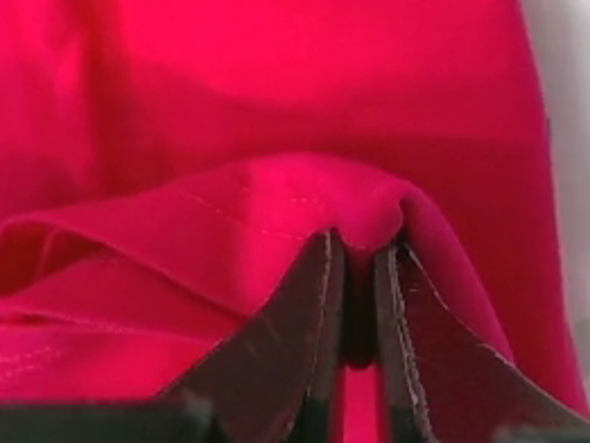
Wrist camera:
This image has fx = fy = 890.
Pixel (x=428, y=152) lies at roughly 17 centimetres from the camera.
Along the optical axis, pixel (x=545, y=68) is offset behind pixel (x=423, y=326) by 6 centimetres.
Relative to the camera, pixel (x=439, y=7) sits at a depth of 16 centimetres.
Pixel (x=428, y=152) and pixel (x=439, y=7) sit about 3 centimetres from each other.
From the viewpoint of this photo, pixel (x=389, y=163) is 17 centimetres away.
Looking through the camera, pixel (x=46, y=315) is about 18 centimetres away.
